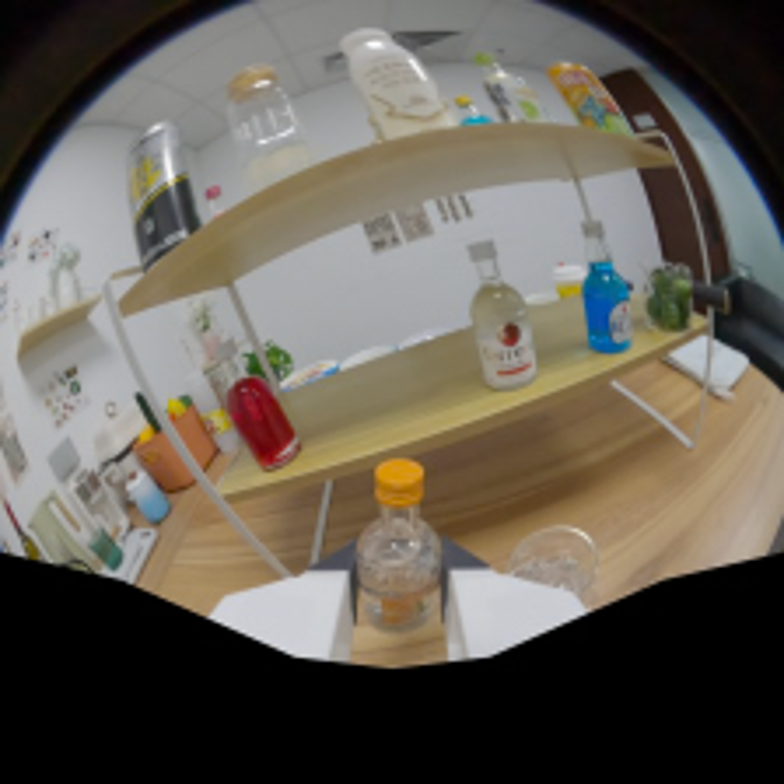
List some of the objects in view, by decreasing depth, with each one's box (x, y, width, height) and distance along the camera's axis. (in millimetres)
- green plant jar: [242, 340, 52, 42]; 1391 mm
- white bottle: [186, 371, 56, 84]; 629 mm
- orange container: [133, 406, 84, 88]; 531 mm
- red liquid bottle: [210, 357, 91, 112]; 197 mm
- clear drinking glass: [511, 525, 87, 77]; 184 mm
- clear liquor bottle: [469, 242, 67, 146]; 177 mm
- blue liquid bottle: [581, 220, 53, 134]; 166 mm

